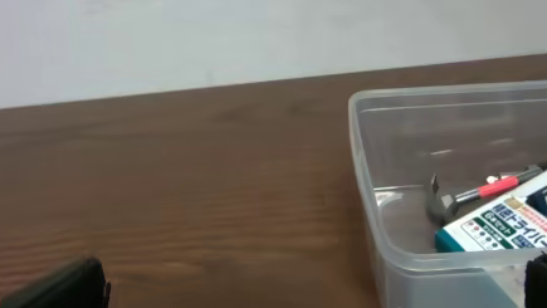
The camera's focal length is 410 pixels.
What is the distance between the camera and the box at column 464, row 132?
36.0 centimeters
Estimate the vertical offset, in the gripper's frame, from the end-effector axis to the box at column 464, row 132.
8.7 centimeters down
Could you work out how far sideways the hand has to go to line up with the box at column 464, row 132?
12.2 centimeters right
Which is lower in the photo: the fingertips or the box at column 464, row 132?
the fingertips
